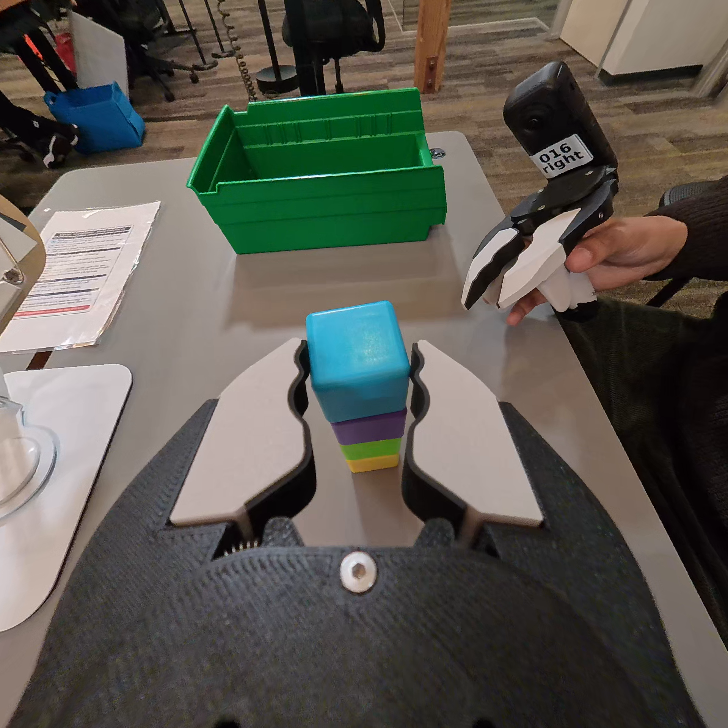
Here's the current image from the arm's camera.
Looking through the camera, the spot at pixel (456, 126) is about 6.7 feet away.
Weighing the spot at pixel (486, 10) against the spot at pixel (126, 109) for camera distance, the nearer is the spot at pixel (126, 109).
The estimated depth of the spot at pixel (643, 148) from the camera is 5.8 feet.
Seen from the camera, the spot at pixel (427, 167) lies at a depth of 1.1 feet.
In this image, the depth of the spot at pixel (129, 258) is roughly 1.4 feet.
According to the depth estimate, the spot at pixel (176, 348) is 1.1 feet from the camera.
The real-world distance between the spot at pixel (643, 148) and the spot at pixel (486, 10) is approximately 9.8 feet.
